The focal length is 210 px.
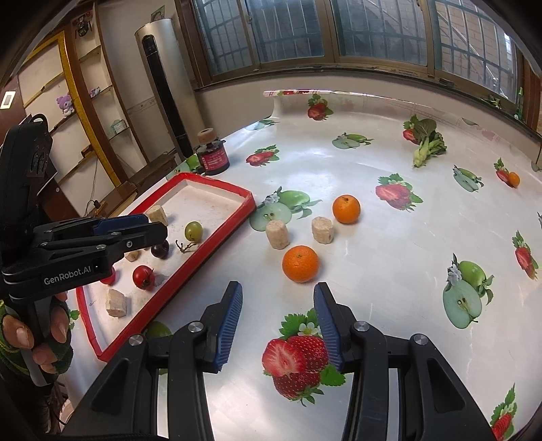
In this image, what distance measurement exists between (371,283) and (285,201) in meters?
0.17

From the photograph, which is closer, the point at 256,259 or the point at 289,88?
the point at 256,259

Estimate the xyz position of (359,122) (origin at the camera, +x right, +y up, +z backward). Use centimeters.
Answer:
(21.2, 28.4, -44.8)

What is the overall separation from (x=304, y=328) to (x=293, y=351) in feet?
0.08

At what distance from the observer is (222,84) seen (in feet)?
4.84

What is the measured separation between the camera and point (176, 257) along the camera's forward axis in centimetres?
26.0

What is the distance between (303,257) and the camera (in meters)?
0.19

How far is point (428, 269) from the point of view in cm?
18.3

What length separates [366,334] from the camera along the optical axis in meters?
0.07

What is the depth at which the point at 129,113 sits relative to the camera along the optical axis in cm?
142.9

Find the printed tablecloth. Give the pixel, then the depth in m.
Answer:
(390, 265), 0.200 m

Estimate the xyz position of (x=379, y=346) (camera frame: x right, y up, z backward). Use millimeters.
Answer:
(39, -43, -64)

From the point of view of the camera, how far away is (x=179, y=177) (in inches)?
14.75

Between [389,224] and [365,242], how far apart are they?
0.05 meters

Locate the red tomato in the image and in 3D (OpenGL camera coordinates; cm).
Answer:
(143, 276), at (-16.3, -5.3, -21.5)

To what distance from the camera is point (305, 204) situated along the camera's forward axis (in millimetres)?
288

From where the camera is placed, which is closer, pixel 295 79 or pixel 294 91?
pixel 294 91

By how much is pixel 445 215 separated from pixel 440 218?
0.01m

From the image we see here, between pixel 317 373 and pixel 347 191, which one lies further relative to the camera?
pixel 347 191
